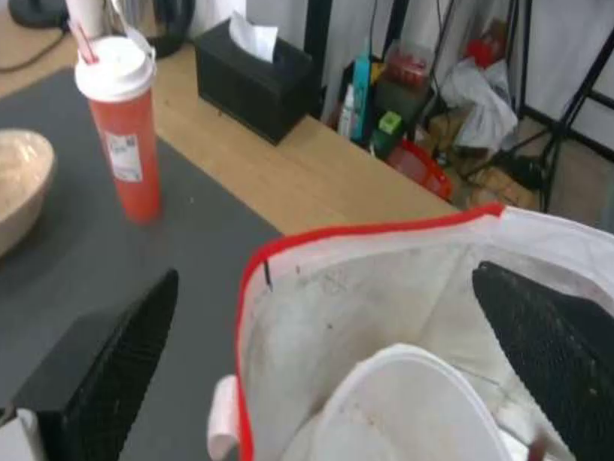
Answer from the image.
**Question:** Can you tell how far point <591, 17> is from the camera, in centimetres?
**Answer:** Point <591, 17> sits about 222.0 cm away.

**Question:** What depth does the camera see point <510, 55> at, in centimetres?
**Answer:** Somewhere near 224.4 cm.

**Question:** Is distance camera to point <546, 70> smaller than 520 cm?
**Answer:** yes

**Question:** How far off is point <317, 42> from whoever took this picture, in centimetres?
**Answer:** Close to 84.5 cm.

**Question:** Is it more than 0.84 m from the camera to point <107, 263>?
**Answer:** no

